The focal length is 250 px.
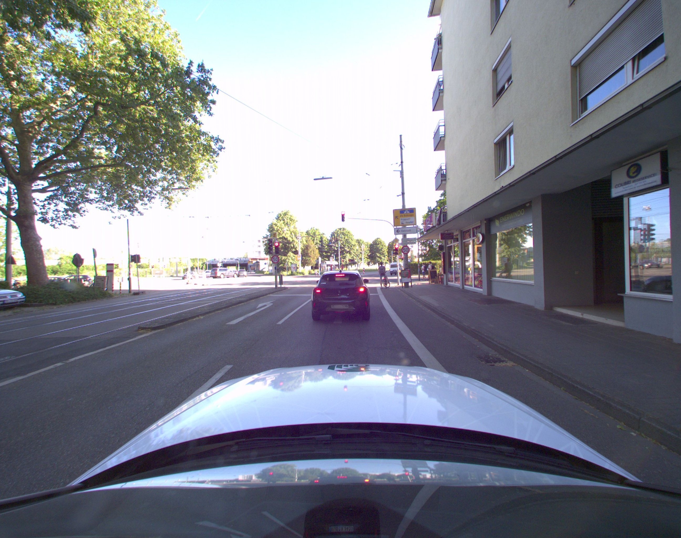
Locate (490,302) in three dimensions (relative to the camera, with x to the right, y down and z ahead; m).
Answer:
(4.97, 1.18, 8.70)

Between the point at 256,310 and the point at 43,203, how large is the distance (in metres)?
19.9

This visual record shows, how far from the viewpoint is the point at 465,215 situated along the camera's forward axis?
9.84 meters

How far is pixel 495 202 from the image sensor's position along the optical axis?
309 inches

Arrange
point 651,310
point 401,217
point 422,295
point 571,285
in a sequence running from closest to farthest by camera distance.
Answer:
point 651,310, point 571,285, point 422,295, point 401,217

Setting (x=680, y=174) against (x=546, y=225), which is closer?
(x=680, y=174)

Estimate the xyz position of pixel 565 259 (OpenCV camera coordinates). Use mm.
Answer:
(6031, -226, 6990)

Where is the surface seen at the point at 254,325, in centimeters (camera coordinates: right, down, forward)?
(-243, 153, 679)

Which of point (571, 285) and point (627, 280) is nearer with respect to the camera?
point (627, 280)

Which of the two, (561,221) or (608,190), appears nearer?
(608,190)

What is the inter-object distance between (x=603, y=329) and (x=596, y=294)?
2.95 meters

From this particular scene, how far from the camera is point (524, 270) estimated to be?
915 centimetres

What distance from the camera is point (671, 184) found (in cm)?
397

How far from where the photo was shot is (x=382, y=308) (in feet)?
31.1

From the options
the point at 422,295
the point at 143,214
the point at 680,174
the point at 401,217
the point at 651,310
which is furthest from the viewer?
the point at 143,214

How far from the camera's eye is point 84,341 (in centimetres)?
549

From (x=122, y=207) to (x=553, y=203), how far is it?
2838cm

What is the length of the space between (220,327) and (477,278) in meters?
10.8

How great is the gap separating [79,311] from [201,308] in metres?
5.54

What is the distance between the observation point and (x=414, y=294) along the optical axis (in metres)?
12.6

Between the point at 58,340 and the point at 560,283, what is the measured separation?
40.9 ft

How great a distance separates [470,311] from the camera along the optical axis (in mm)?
7430

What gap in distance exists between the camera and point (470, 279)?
1271 centimetres
